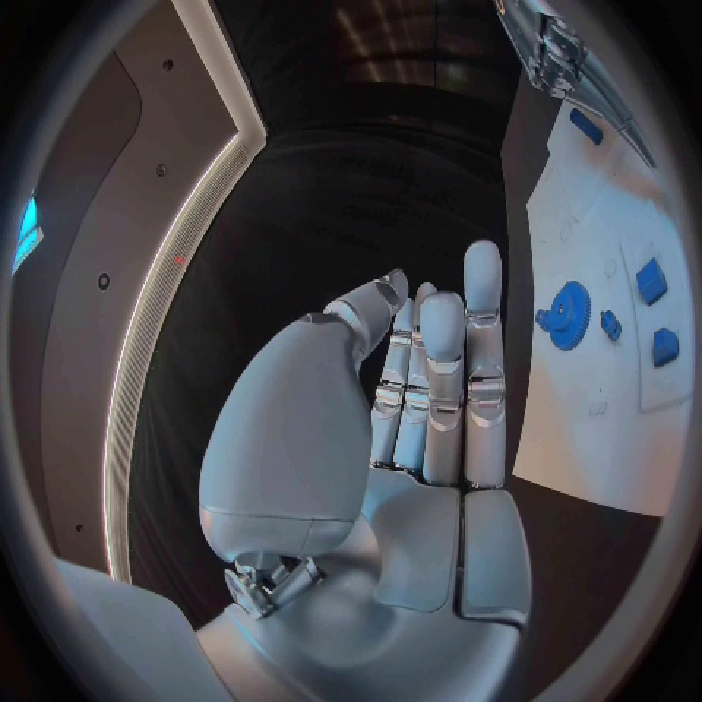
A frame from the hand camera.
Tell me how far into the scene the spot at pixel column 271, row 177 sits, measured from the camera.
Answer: 99.8 cm
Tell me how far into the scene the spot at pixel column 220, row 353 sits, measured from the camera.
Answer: 76.8 cm
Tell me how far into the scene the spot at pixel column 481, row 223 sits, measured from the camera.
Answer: 67.8 cm
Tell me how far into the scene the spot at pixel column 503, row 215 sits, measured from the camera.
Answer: 65.8 cm
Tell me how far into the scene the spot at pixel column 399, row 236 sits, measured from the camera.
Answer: 73.0 cm
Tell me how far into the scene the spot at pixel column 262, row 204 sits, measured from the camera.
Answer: 94.3 cm
